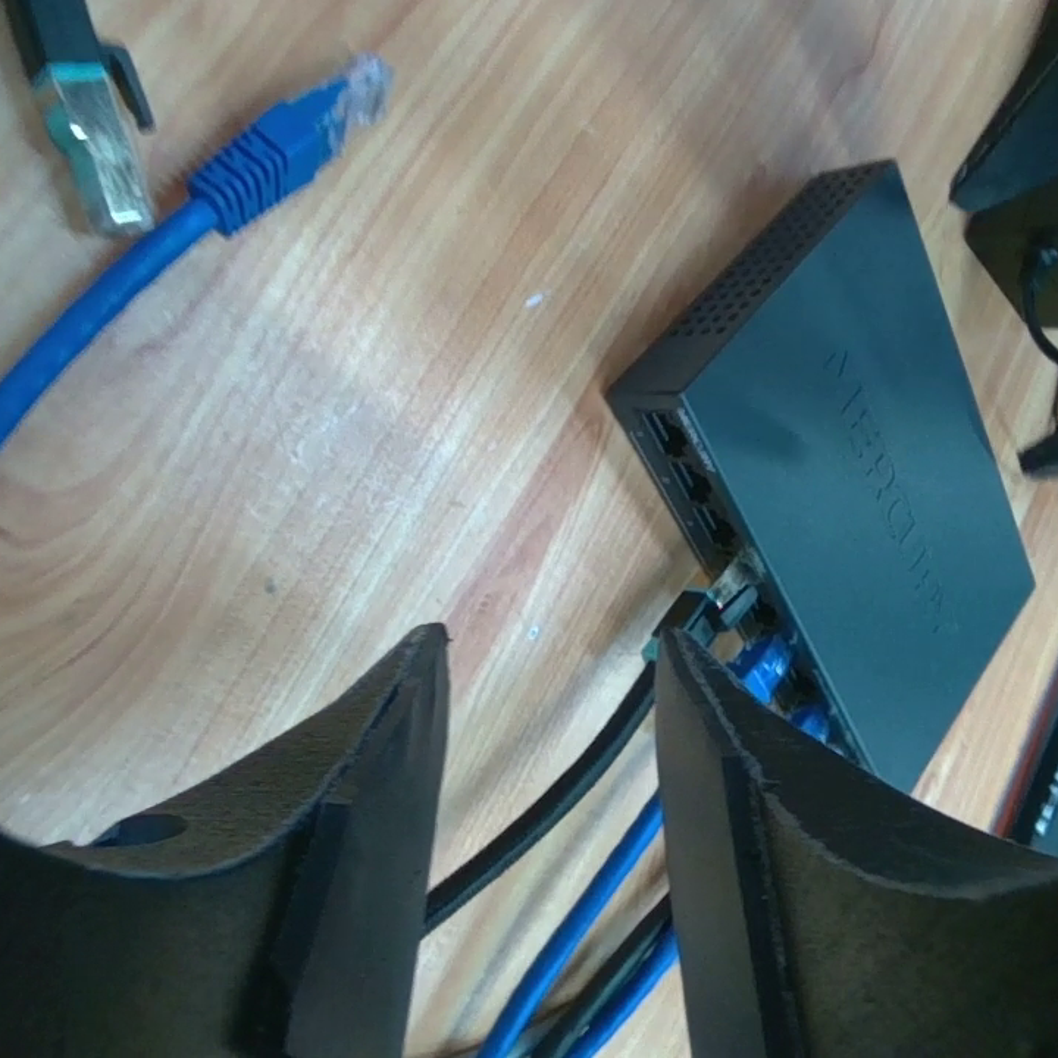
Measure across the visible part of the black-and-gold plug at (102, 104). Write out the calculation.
Actual size ~ 1.7 cm
Endpoints: (46, 126), (142, 89)
Size in pixels = sqrt((142 - 46)**2 + (126 - 89)**2) = 103 px
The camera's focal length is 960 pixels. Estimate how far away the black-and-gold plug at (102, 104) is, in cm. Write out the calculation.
Distance from the camera = focal length * actual size / size in pixels = 960 * 1.7 / 103 = 15.8 cm
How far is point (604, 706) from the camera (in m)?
0.238
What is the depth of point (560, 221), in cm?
21.2
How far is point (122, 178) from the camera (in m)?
0.148
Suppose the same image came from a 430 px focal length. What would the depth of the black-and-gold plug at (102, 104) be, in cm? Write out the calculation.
Distance from the camera = focal length * actual size / size in pixels = 430 * 1.7 / 103 = 7.1 cm
